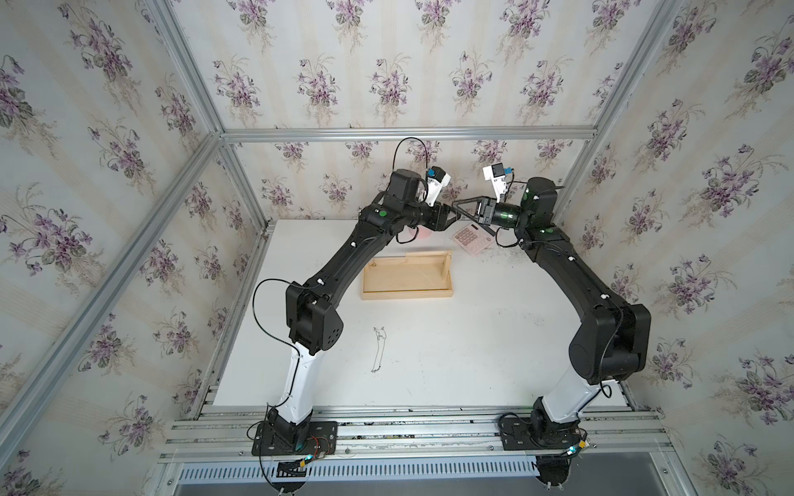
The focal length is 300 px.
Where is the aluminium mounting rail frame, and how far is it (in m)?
(204, 442), 0.751 m
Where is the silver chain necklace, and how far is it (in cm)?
(381, 335), 92.2 cm
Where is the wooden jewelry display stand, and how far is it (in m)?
(428, 275), 1.067 m
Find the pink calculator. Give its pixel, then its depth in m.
(472, 238), 1.159 m
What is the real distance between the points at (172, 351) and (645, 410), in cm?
126.4
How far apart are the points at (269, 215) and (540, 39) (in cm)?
108.3
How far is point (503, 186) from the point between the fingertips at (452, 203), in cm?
12.6
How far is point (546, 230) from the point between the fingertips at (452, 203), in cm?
22.4
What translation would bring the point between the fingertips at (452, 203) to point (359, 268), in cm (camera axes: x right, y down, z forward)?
-20.9, 15.0, -17.6
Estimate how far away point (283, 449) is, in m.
0.677
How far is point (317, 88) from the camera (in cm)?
88.5
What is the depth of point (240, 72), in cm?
83.7
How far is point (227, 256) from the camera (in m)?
1.000
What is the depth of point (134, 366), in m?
0.665
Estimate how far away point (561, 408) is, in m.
0.608
